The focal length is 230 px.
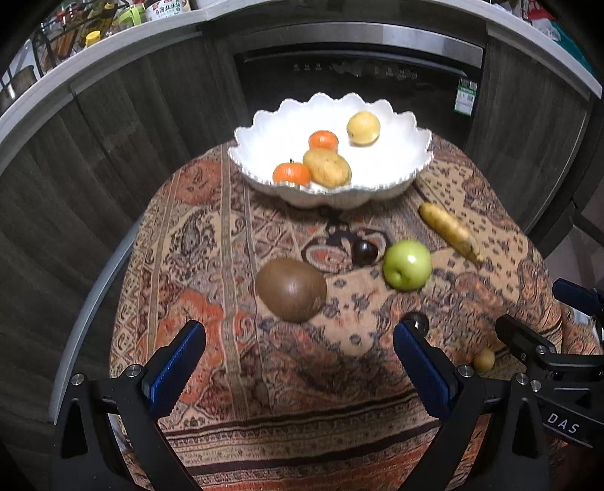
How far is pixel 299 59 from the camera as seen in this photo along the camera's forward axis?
394mm

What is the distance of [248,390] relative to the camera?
0.179 meters

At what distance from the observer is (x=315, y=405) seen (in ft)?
0.544

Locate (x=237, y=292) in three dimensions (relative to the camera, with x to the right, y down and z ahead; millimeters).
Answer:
(-65, 37, 236)

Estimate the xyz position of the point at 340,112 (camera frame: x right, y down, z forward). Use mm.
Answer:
(75, -264, 360)

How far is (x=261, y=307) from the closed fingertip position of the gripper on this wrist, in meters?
0.101

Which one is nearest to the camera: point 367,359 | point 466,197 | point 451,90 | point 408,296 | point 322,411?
point 322,411

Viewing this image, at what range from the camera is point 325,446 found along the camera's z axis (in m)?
0.142

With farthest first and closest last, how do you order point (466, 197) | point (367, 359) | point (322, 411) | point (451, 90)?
1. point (451, 90)
2. point (466, 197)
3. point (367, 359)
4. point (322, 411)

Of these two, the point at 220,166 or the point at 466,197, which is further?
the point at 220,166

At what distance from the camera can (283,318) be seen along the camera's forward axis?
0.197 meters

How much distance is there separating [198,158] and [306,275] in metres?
0.375

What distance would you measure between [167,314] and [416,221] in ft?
1.040

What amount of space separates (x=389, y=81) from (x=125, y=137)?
560mm

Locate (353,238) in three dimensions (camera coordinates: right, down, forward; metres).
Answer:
(0.062, -0.021, 0.257)

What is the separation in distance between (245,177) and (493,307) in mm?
316

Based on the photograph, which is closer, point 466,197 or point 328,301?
point 328,301

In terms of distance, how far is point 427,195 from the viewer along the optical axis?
278mm

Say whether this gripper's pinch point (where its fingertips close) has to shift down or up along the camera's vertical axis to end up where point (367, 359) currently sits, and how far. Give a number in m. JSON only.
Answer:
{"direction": "down", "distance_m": 0.054}

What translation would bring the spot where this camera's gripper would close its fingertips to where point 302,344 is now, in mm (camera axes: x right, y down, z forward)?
(4, 44, 69)

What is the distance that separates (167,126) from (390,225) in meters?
0.498

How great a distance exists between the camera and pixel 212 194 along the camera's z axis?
13.23 inches

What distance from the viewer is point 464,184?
0.922ft

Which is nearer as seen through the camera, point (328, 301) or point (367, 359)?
point (367, 359)

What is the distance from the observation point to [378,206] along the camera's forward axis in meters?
0.280

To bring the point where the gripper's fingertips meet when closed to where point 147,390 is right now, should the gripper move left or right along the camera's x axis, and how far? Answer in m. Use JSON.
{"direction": "left", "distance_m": 0.051}

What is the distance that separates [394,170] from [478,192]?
0.145m
